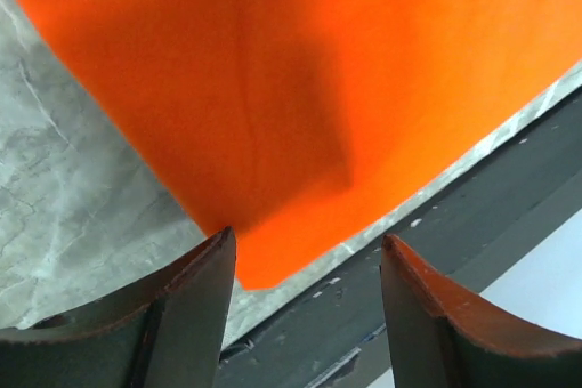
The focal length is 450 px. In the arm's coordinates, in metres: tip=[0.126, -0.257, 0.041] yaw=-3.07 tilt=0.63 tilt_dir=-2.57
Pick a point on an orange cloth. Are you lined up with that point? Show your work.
Orange cloth: at (294, 73)
Going straight down, the gripper lands at: (277, 210)
Error right in the picture ≈ 0.009 m
Error up in the picture ≈ 0.050 m
Picture right, in the arm's axes = (cos(yaw), sin(yaw)) = (cos(-3.07), sin(-3.07)) = (-0.997, -0.072)
Picture up, in the arm's axes = (-sin(yaw), cos(yaw)) = (0.072, -0.997)
Move = error right × picture right + error up × picture up = 0.009 × (-0.997, -0.072) + 0.050 × (0.072, -0.997) = (-0.005, -0.050) m
Target = tip + move = (0.126, -0.257) + (-0.005, -0.050) = (0.121, -0.307) m
Distance to move = √((-0.005)² + (-0.050)²) = 0.050 m
Lined up (within 0.02 m)? 0.050 ≥ 0.02, so no
